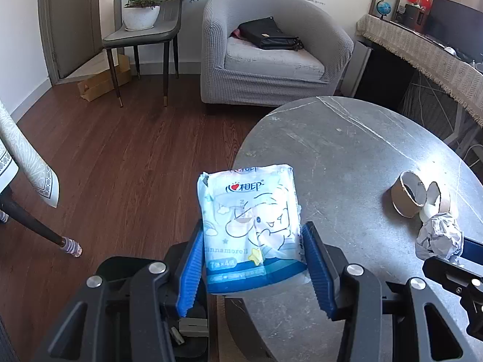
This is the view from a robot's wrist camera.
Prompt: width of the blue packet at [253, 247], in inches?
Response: The blue packet at [253, 247]: about 1.9 in.

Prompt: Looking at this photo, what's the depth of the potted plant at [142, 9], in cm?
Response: 84.1 cm, roughly.

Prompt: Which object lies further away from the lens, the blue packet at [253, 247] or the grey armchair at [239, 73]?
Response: Farther: the grey armchair

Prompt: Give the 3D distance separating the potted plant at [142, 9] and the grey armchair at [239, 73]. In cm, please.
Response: I'd say 66.5 cm.

